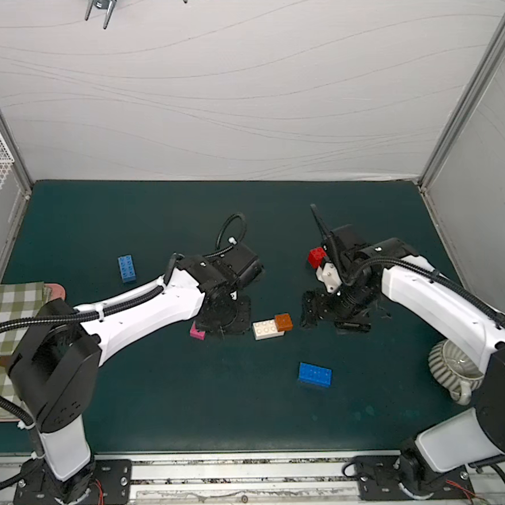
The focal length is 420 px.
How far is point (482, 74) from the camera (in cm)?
98.9
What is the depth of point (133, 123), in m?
1.117
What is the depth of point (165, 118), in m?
1.109
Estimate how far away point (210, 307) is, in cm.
62.4
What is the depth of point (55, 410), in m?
0.453
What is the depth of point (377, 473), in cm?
75.7
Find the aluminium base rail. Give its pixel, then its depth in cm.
(247, 479), 76.3 cm
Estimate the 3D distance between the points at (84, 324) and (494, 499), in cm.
80.3
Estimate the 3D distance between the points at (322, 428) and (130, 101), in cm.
86.4
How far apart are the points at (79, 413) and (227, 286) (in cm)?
25.6
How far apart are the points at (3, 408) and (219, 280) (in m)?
0.312
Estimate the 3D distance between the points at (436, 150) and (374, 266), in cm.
74.3
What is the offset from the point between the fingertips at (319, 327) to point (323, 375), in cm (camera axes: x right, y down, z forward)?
1.1, 10.1, 1.2
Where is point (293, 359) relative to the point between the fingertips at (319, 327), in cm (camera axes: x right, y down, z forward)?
-4.2, 8.2, 5.3
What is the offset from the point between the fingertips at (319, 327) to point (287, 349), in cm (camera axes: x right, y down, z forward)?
-5.2, 6.6, 7.1
